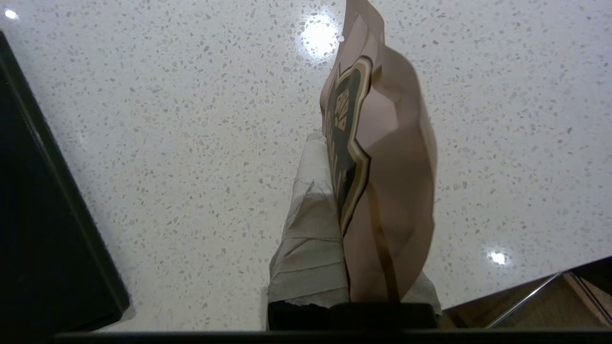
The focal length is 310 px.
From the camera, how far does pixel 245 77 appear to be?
0.724 ft

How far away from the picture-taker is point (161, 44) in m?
0.221

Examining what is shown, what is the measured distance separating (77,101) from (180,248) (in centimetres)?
13.4

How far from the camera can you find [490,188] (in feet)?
0.723

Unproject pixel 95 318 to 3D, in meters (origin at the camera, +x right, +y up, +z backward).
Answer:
(-0.164, -0.113, -0.236)

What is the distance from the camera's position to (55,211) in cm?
23.0

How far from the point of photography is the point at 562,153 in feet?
0.709

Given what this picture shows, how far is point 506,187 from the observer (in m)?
0.220

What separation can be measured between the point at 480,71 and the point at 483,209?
9.8 cm

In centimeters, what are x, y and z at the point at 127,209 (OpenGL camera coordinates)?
(-13.8, -2.8, -23.5)

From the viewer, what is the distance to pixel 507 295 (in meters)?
0.228

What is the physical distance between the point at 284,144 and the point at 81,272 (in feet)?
0.604

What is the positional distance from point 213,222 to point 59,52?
168 mm

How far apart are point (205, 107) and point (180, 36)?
5.3 centimetres

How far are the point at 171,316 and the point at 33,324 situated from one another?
10.9cm

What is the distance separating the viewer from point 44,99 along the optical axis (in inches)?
8.97

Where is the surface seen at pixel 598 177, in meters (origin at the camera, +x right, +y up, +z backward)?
(0.208, -0.003, -0.218)

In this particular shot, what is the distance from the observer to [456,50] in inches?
8.37
